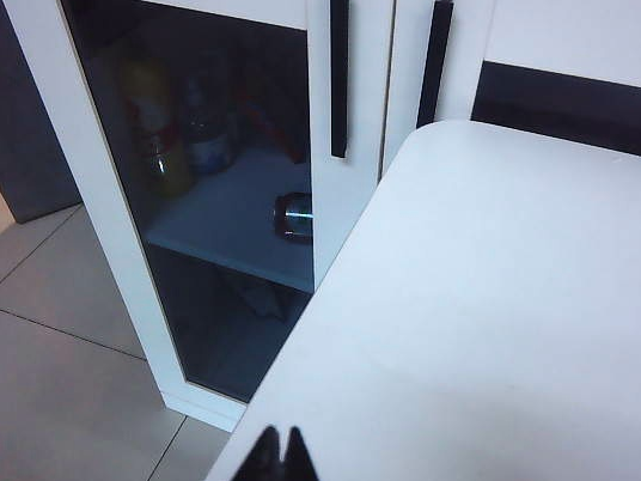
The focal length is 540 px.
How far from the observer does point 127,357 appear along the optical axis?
3.849 feet

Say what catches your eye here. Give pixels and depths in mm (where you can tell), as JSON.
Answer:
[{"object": "floor", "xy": [49, 397], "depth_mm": 1103}, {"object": "can", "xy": [293, 215]}]

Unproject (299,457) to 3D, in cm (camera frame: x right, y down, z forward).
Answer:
(-0.3, 3.4, 8.6)

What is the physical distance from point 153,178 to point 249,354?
1.478 feet

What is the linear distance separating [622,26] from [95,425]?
1.08 m

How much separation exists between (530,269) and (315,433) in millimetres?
150

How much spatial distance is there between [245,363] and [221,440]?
15.6cm

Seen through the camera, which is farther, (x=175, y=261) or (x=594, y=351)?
(x=175, y=261)

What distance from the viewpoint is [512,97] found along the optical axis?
0.40 meters

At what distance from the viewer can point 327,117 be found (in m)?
0.47

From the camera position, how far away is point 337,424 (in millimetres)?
236

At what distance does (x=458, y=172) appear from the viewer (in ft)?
1.19

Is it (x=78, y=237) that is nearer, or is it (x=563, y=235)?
(x=563, y=235)

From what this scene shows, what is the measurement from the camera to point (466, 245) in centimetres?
31.2

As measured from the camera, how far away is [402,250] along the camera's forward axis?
12.21 inches

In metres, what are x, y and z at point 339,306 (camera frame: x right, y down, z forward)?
(0.010, 0.034, 0.281)

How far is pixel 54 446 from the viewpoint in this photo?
40.75 inches

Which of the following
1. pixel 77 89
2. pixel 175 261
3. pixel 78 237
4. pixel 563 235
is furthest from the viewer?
pixel 78 237
